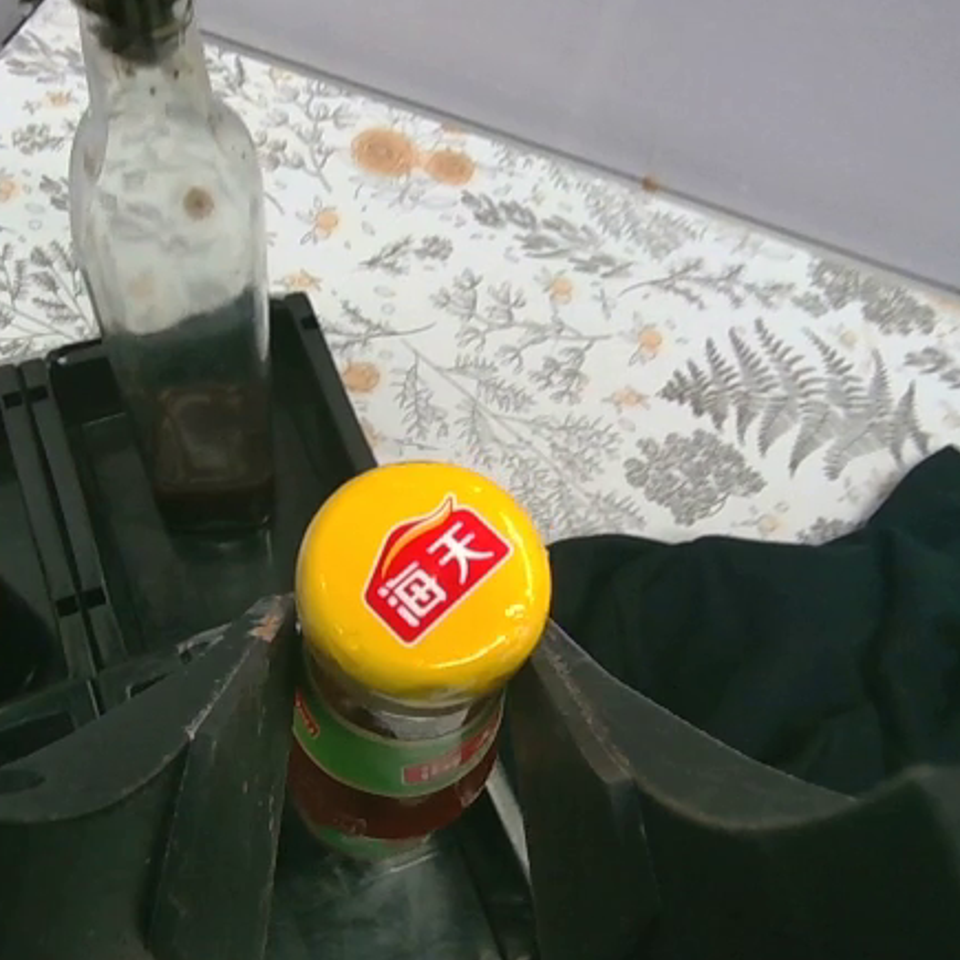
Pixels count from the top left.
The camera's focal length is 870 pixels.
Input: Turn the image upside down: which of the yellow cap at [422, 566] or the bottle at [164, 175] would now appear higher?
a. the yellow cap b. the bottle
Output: a.
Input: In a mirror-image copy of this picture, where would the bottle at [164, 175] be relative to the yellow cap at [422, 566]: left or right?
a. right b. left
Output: a.
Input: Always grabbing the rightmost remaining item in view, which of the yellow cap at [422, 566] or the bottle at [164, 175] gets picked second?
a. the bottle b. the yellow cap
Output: a.
